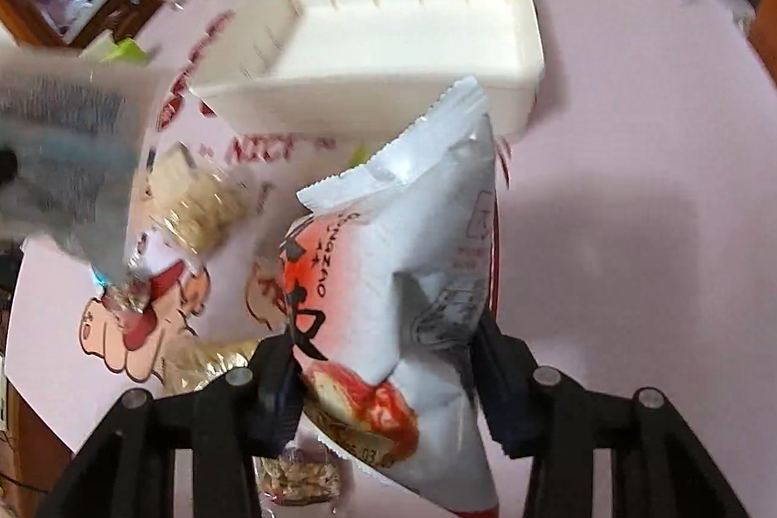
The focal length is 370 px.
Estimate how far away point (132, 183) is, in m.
0.155
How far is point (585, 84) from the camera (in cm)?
31.8
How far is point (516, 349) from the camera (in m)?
0.090
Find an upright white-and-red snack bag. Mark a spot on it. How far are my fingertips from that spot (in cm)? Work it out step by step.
Where the fingertips would meet: at (394, 311), depth: about 12.9 cm
Upright white-and-red snack bag: at (409, 265), depth: about 8.0 cm
Ahead = object depth - fingertip depth = 8.0 - 12.9 = -4.9 cm
Right of the fingertips: about 0.3 cm
Down from the fingertips: about -2.4 cm
Straight-line distance = sqrt(ahead^2 + right^2 + down^2) = sqrt((-4.9)^2 + 0.3^2 + (-2.4)^2) = 5.5 cm
